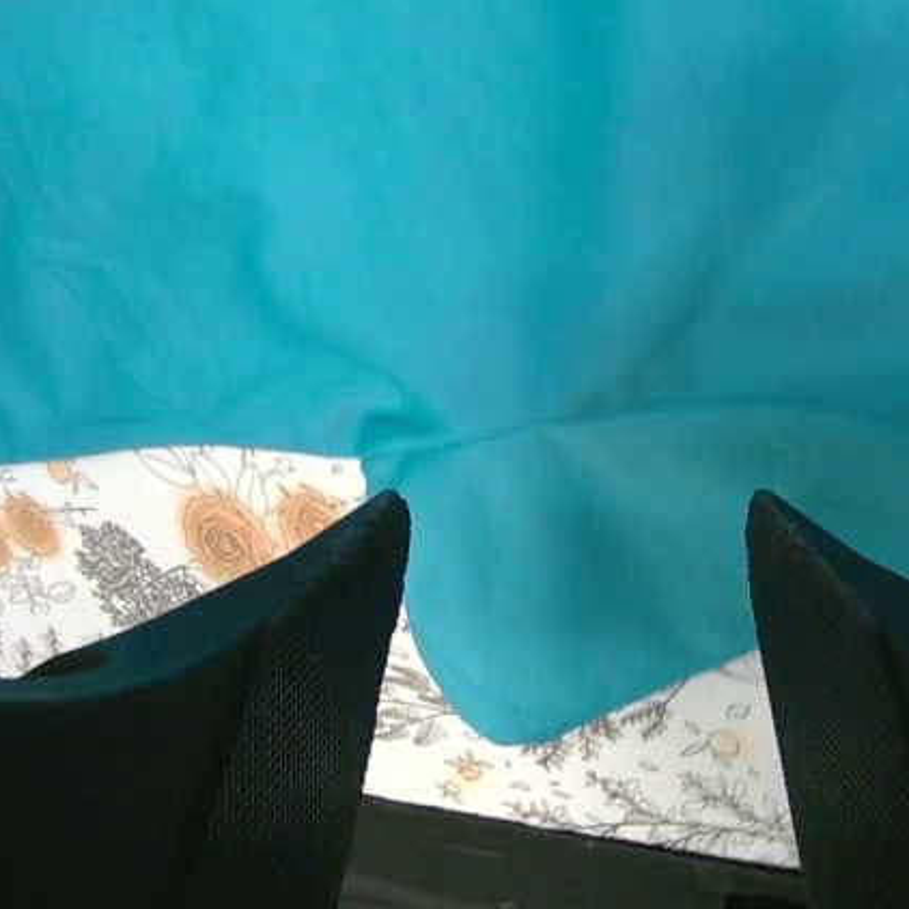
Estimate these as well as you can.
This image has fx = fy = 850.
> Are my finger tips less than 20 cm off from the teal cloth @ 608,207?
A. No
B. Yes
B. Yes
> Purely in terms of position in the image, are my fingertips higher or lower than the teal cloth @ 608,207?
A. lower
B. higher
A. lower
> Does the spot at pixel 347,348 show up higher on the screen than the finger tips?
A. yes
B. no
A. yes
